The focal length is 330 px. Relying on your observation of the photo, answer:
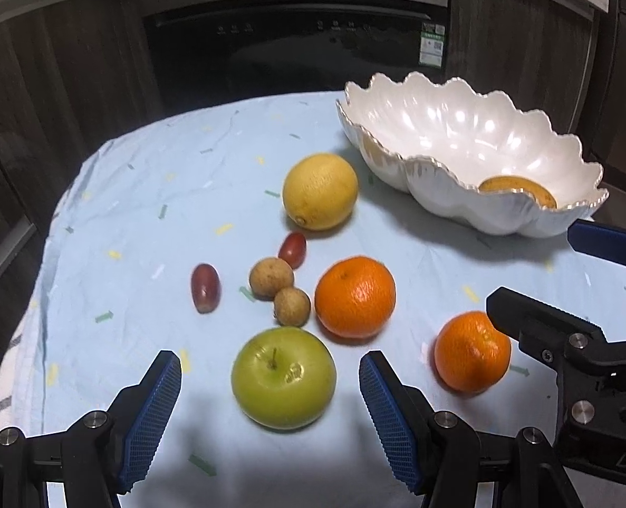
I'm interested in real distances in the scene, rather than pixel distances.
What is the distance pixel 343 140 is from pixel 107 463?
0.360 m

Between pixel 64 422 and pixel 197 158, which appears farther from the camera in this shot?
pixel 197 158

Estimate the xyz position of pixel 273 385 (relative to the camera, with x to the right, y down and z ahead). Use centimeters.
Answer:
(-1.5, 5.4, 12.4)

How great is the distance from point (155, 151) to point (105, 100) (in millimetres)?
318

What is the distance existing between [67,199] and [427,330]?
357 mm

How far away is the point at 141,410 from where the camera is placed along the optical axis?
2.82 inches

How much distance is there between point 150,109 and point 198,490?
0.748 metres

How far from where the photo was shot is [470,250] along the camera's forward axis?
237 mm

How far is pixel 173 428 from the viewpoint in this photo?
0.139 meters

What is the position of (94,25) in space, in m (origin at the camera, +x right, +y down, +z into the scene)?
(-0.387, -0.448, 0.390)

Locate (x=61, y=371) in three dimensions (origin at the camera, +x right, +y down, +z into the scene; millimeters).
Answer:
(-158, 74, 150)

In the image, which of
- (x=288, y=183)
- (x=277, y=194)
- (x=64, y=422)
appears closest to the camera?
(x=64, y=422)

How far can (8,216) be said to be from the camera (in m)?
0.318

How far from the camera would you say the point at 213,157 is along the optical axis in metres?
0.328

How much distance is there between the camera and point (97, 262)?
0.711 feet

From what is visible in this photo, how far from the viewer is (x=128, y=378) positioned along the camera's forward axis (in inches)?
6.10

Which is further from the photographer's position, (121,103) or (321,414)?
(121,103)

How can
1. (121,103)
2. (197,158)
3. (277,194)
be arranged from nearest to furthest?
(277,194) → (197,158) → (121,103)

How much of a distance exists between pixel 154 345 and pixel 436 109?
0.403m

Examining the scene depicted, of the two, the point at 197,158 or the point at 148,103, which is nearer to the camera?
the point at 197,158

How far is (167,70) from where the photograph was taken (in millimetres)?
559

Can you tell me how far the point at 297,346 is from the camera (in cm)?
13.5

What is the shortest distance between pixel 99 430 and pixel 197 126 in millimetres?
406
